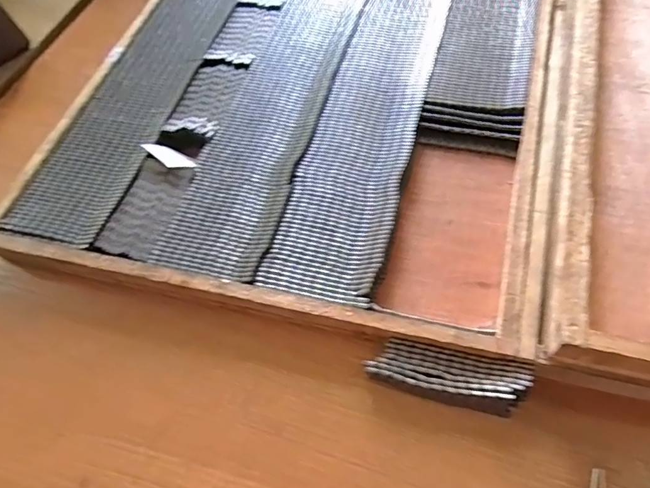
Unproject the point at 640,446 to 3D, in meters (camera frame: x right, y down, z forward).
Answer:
(0.191, 0.122, 0.244)

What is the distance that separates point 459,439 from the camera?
0.27 m

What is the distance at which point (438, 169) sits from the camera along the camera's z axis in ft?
1.19

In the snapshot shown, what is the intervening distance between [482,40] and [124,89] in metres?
0.33

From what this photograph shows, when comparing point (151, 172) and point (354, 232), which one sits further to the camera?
point (151, 172)

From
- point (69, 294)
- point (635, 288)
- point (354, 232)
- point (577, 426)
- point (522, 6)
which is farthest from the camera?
point (522, 6)

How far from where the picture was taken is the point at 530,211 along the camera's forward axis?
30.6cm

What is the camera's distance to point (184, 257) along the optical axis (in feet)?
1.10

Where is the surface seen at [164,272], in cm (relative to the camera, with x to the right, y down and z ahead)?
(-10.9, 2.1, 33.0)

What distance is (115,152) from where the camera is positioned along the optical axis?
0.40 m

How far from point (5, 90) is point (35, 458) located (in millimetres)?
382

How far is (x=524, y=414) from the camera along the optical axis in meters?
0.27

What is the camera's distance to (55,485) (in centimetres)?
29.5

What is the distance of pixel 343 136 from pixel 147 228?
0.17m

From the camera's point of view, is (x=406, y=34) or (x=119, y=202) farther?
(x=406, y=34)

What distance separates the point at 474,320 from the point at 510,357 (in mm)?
40

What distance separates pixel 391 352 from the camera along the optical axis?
11.09 inches

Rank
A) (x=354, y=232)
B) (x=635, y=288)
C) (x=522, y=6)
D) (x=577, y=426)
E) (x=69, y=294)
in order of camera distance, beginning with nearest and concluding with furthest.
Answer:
(x=635, y=288) → (x=577, y=426) → (x=354, y=232) → (x=69, y=294) → (x=522, y=6)

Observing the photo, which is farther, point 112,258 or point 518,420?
point 112,258

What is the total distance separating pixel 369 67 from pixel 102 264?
0.897ft

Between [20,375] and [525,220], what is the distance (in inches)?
14.74

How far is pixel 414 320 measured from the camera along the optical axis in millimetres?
280

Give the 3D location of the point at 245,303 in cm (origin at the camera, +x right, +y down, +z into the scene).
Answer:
(-5.2, 4.1, 31.4)
